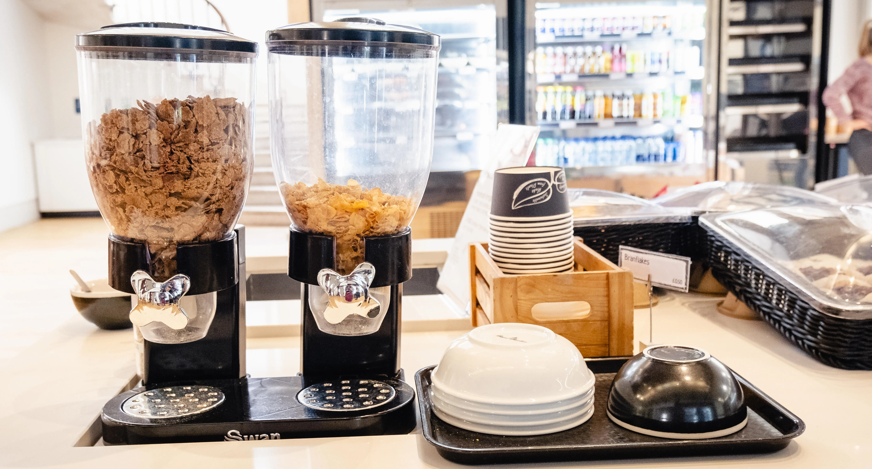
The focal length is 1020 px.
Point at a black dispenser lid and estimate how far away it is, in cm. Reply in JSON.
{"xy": [163, 39], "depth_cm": 95.1}
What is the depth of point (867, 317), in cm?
112.6
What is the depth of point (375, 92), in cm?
104.0
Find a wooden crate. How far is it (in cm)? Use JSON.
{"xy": [558, 288], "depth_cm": 117.3}
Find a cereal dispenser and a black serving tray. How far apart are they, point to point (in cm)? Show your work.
Cereal dispenser: at (351, 192), depth ≈ 102.9 cm
Black serving tray: at (606, 432), depth ≈ 97.6 cm
Offset in the image plane ≈ 33.9 cm
Depth offset = 102.9 - 97.6 = 5.3 cm
Total distance = √(offset in the image plane² + depth offset²) = √(33.9² + 5.3²) = 34.3 cm
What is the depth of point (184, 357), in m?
1.103
